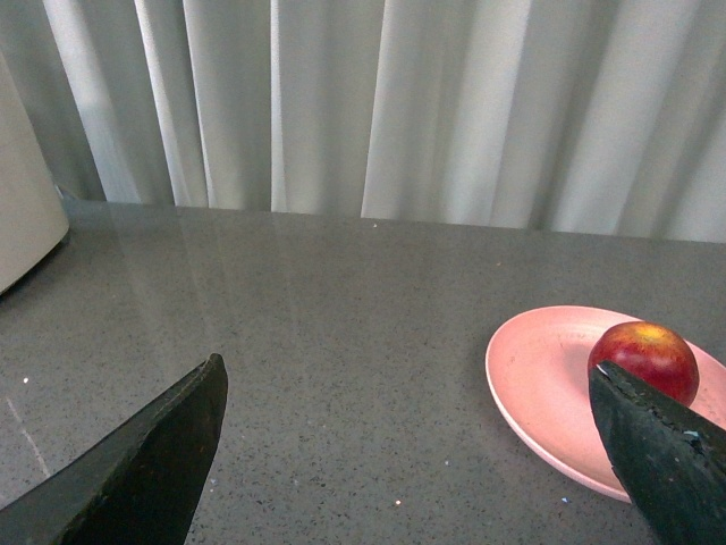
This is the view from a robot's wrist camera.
As far as I can tell, point 307,393 is 16.3 inches from the camera.
As far as I can tell, point 416,279 is 22.9 inches from the camera.
As far as I can tell, point 313,66 is 24.3 inches from the camera.
